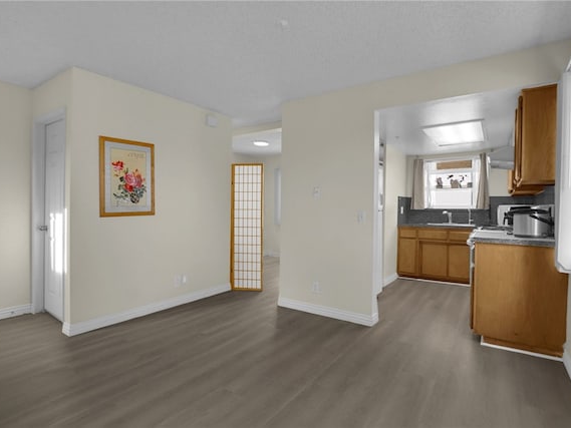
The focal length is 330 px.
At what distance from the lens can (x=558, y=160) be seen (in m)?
2.46

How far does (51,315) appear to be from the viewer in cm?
375

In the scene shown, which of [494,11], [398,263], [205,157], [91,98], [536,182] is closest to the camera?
[494,11]

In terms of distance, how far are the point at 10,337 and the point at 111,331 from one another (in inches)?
33.9

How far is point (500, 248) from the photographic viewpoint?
2.92 metres

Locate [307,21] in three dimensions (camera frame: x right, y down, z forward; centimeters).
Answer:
(16, -135, 234)

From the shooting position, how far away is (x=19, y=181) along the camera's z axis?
3.74m

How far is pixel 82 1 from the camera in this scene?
2126 mm

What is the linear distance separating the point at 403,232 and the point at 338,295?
2630 millimetres

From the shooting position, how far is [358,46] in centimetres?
270

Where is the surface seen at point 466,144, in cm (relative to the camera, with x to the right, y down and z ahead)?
(286, -110, 525)

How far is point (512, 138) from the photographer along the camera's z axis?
4651 mm

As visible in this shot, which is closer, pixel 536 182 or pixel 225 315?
pixel 536 182

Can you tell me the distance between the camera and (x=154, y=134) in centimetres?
389

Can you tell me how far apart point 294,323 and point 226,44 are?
2753mm

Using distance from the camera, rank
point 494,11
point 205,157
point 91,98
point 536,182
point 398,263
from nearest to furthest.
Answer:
point 494,11 < point 536,182 < point 91,98 < point 205,157 < point 398,263

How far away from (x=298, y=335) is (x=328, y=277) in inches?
32.8

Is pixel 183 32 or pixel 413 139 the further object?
pixel 413 139

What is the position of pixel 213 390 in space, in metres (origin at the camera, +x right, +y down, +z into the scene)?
(-0.48, 1.19, 2.25)

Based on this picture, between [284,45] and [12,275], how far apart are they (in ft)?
12.3

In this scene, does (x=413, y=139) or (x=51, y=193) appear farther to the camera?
(x=413, y=139)

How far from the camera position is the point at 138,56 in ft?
9.61

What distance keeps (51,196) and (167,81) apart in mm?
1838
